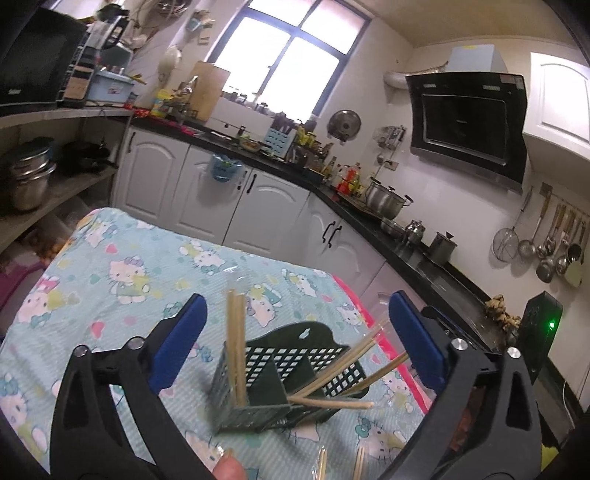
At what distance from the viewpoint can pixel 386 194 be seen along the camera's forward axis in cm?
118.9

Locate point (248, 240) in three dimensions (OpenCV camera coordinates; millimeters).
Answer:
(-313, 31, 1540)

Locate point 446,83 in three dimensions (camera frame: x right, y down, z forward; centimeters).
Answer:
(87.3, -87.0, 86.0)

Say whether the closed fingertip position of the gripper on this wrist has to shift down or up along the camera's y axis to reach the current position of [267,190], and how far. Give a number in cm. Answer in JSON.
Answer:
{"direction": "up", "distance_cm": 31.8}

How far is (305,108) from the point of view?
5.969ft

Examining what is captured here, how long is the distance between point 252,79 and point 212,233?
1.35 metres

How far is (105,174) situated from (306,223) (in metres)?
1.25

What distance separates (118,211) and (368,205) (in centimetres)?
120.1

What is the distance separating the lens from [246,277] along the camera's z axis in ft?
1.72

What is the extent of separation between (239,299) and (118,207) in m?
1.46

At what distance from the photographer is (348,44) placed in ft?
5.28

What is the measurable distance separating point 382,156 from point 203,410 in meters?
1.99

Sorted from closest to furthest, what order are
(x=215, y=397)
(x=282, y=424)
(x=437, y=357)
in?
(x=437, y=357), (x=215, y=397), (x=282, y=424)

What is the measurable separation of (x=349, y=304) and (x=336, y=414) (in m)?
0.36

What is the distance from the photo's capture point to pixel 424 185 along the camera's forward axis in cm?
132.2

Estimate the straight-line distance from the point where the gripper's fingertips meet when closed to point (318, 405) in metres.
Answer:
0.15

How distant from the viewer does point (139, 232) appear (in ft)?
1.50

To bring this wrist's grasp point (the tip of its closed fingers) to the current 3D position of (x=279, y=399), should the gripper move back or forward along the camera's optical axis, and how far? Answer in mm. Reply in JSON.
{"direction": "forward", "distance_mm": 68}

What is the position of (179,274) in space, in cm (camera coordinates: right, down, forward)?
(-23.7, 8.0, 42.0)

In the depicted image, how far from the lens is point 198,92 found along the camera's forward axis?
1.39 metres

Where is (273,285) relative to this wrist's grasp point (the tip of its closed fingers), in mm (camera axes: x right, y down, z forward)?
(-52, 87, 419)

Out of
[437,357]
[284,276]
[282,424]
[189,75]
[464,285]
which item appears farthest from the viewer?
[189,75]

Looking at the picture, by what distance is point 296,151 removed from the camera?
5.900 feet

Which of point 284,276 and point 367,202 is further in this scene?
point 367,202

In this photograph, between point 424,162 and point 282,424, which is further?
point 424,162

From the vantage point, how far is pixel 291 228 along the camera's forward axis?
156.4cm

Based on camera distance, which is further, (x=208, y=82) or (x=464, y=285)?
(x=208, y=82)
